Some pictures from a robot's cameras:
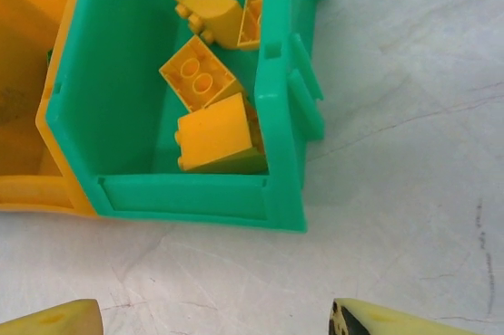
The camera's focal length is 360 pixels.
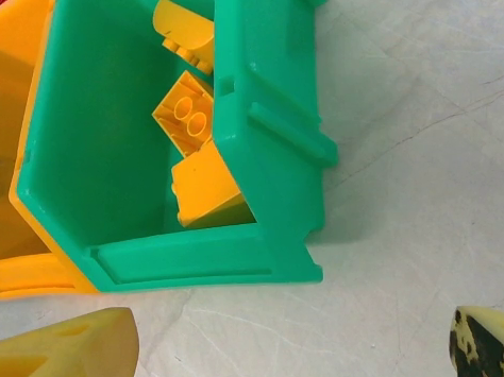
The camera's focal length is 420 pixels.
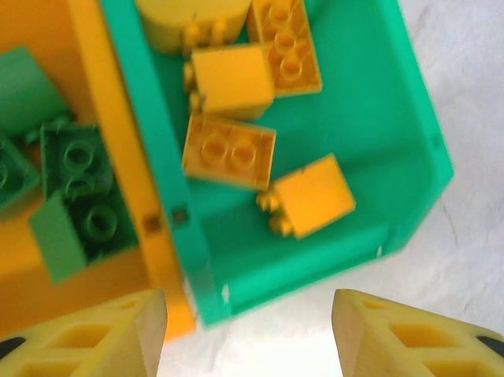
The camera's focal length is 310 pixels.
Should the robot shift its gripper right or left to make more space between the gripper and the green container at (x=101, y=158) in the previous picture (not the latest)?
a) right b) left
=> a)
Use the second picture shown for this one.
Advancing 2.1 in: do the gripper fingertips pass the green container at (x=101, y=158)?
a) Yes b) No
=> b)
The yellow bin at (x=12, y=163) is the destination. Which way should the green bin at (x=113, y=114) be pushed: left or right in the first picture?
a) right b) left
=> b)
